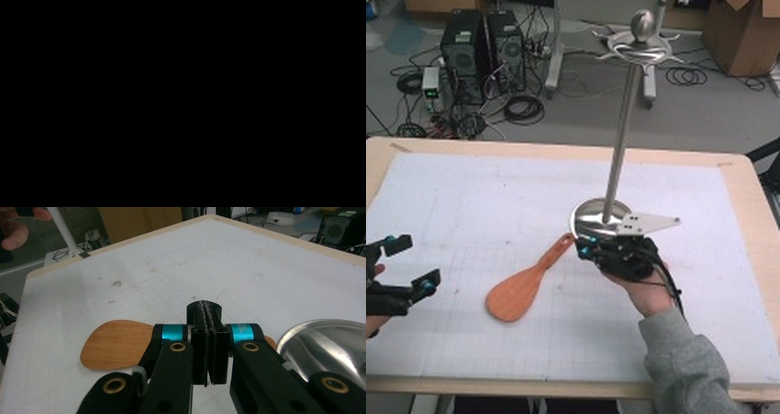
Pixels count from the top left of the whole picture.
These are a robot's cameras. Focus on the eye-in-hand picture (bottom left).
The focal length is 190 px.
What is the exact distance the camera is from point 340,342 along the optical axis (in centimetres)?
19.0

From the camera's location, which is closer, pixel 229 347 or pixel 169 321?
pixel 229 347

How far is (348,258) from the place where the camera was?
31.3 cm

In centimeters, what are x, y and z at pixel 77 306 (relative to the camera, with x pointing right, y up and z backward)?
(-17.6, 0.6, -31.1)

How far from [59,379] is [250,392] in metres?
0.224

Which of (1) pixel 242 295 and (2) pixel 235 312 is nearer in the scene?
(2) pixel 235 312

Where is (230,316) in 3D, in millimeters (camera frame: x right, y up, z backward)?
(62, -9, -246)

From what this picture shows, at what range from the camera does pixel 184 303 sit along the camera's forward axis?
0.918 feet

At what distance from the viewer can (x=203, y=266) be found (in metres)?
0.353

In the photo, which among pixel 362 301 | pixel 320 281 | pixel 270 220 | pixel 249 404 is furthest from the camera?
pixel 270 220

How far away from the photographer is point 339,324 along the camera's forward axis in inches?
8.27

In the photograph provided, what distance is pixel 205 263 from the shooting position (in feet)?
1.192

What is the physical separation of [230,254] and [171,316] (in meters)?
0.200

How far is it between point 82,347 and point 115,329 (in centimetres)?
4.9

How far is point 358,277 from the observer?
272 millimetres

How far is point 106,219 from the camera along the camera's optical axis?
169.4cm

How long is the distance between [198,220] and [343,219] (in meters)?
1.197

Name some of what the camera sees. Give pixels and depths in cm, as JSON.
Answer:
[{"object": "steel stand", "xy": [328, 341], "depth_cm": 19.4}, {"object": "wooden rice paddle", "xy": [116, 342], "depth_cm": 22.6}]
